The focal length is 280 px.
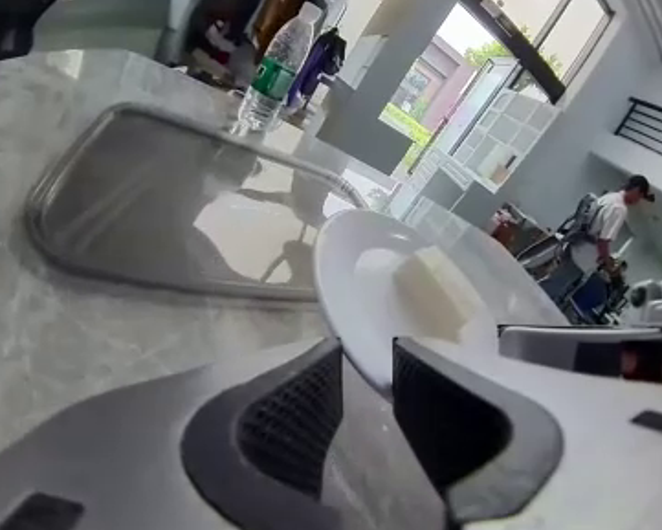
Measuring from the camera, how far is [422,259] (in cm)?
14.9

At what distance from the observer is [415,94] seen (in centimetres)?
333.0

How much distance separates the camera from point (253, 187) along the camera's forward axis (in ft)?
1.021

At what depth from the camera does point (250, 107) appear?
0.400 m

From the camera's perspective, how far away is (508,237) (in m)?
3.393

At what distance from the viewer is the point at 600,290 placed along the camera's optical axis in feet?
7.412

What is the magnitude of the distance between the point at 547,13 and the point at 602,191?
11.499ft

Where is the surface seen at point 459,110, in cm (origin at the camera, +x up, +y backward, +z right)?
(231.0, -348.5, 196.4)

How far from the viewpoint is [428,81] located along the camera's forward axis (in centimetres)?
320.8

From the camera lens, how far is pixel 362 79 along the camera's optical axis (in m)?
1.465

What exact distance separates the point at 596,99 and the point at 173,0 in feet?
18.746

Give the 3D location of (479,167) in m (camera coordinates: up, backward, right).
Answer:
(1.107, -2.847, 1.771)

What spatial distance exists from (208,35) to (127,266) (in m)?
2.818

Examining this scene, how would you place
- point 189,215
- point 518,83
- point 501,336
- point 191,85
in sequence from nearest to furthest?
point 501,336 < point 189,215 < point 191,85 < point 518,83

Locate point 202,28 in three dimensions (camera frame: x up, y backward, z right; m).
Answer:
(2.042, -1.826, -1.253)

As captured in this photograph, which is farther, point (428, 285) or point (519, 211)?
point (519, 211)

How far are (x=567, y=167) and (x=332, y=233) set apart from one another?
5.235 meters

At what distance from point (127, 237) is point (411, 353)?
20.0 centimetres

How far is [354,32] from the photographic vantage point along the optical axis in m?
2.520

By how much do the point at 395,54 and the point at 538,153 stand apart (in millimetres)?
1995

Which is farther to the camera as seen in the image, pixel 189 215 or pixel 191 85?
pixel 191 85

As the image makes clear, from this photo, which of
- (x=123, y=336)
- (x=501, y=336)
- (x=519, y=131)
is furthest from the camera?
(x=519, y=131)

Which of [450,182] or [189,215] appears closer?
[189,215]
